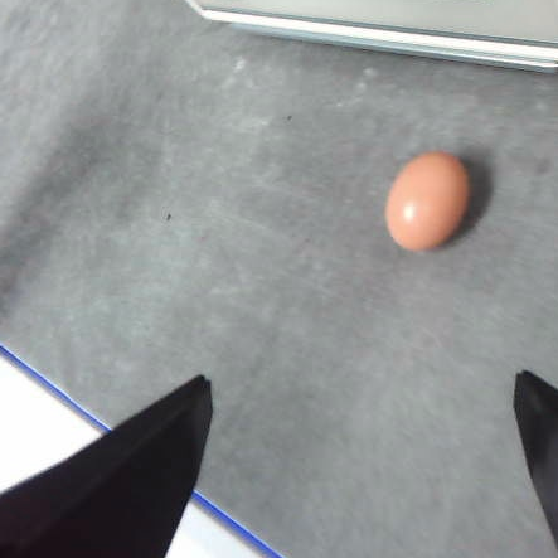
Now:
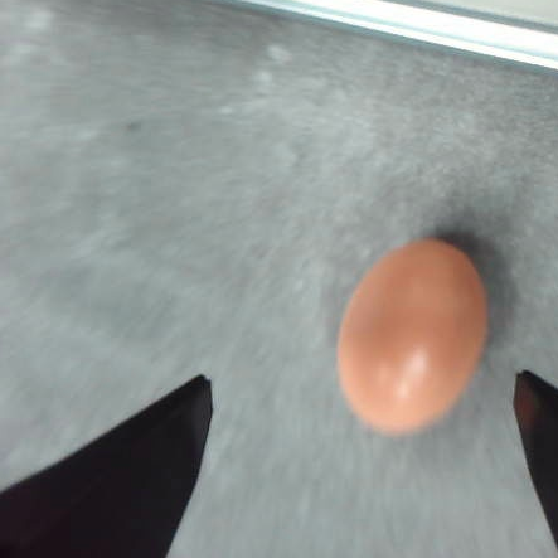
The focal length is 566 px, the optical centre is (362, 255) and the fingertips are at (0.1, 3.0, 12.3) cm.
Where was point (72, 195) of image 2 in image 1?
[254, 155]
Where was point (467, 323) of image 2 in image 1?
[454, 188]
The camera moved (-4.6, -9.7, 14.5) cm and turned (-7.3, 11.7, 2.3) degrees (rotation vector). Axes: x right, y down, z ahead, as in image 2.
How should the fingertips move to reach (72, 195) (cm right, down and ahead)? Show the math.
Same point in image 1: (254, 155)
Lens distortion: small
Corrected for the turn = (254, 155) rotated by (7.3, -11.7, -2.3) degrees = (116, 76)
Parallax in y = 76 − 195 = -119 px
Pixels from centre = 76 − 255 = -179 px
Depth = (focal length × move down − pixels from centre × move ahead) ÷ parallax = (566 × (-9.7) − (-179) × 14.5) ÷ (-119) = (-5490.2 − (-2595.5)) ÷ (-119) = -2894.7 ÷ (-119) = 24.3 cm
Right of the camera ≈ -12.3 cm
Down from the camera ≈ -2.5 cm
From the fingertips = (right, down, depth) − fingertips = (-12.3, -2.5, 24.3) − (0.1, 3.0, 12.3) = (-12.4, -5.5, 12.0) cm
Between the fingers? no
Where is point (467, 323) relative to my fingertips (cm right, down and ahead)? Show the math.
Same point in image 1: (454, 188)
Lens distortion: small
Corrected for the turn = (454, 188) rotated by (7.3, -11.7, -2.3) degrees = (334, 113)
Parallax in y = 113 − 323 = -210 px
Pixels from centre = 113 − 255 = -142 px
Depth = (focal length × move down − pixels from centre × move ahead) ÷ parallax = (566 × (-9.7) − (-142) × 14.5) ÷ (-210) = (-5490.2 − (-2059)) ÷ (-210) = -3431.2 ÷ (-210) = 16.3 cm
Right of the camera = (x − centre x) × depth ÷ focal length = (467 − 362) × 16.3 ÷ 566 = 3.0 cm
Down from the camera = (y − centre y) × depth ÷ focal length = (323 − 255) × 16.3 ÷ 566 = 2.0 cm
From the fingertips = (right, down, depth) − fingertips = (3.0, 2.0, 16.3) − (0.1, 3.0, 12.3) = (2.9, -1.0, 4.0) cm
Between the fingers? no
